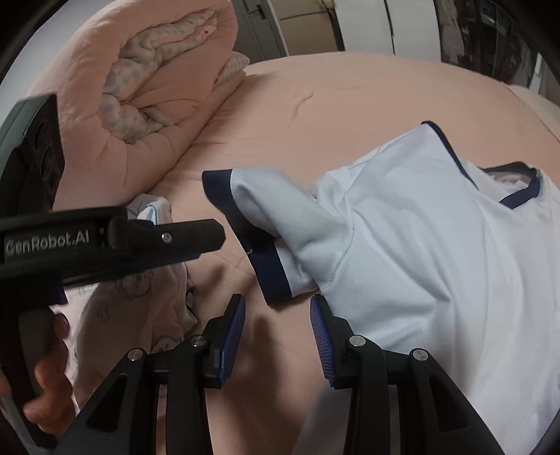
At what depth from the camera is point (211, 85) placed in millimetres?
372

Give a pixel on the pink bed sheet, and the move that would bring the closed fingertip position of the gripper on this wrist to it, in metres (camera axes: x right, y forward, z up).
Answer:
(315,105), offset (0.059, 0.184, 0.278)

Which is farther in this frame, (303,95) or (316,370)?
(303,95)

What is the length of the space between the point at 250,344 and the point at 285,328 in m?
0.027

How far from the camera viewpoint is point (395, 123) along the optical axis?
23.2 cm

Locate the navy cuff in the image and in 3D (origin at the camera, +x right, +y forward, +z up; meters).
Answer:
[273, 277], at (-0.004, 0.135, -0.019)

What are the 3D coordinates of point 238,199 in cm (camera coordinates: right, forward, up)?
(-2.4, 11.9, 2.6)

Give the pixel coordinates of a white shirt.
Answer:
[438,245]

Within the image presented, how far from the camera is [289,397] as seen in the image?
0.353ft

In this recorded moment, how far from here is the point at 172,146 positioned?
12.11 inches

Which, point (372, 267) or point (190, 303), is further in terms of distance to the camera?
point (190, 303)

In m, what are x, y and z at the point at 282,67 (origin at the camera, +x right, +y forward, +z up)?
(0.008, 0.615, 0.676)

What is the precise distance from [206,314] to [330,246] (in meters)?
0.105

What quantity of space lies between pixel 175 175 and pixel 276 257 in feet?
0.856

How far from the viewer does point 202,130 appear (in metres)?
0.390

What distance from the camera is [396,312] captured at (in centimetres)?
11.0

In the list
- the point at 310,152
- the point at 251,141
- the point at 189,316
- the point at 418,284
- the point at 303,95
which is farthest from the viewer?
the point at 303,95

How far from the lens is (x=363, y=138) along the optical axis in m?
0.225

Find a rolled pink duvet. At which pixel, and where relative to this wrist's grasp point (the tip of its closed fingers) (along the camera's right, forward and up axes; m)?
[140, 88], offset (-0.251, 0.117, 0.318)

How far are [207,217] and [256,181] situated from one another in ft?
0.385
